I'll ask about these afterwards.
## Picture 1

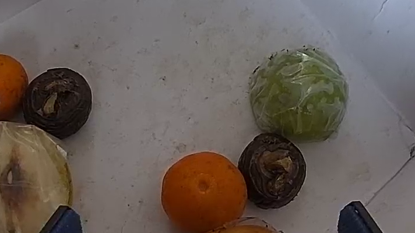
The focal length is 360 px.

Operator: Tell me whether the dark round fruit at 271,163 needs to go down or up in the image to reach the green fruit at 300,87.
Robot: Up
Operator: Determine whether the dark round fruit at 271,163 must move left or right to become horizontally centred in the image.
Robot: Left
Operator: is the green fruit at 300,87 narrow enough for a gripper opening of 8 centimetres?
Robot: Yes
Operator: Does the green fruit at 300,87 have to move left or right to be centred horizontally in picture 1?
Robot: Left
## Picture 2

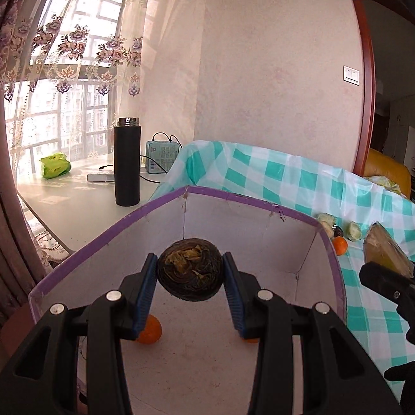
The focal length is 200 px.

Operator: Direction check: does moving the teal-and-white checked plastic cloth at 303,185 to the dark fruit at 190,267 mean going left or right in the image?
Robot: Left
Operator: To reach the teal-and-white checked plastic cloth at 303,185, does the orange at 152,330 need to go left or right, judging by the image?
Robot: Right
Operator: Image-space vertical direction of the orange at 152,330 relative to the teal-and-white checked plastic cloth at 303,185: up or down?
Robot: Down
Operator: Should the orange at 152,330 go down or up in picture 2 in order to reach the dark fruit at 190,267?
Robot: Up
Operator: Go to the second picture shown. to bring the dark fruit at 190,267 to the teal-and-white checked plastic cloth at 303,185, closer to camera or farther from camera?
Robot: Farther
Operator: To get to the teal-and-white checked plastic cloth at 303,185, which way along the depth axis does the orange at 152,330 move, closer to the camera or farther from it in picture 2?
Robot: Farther
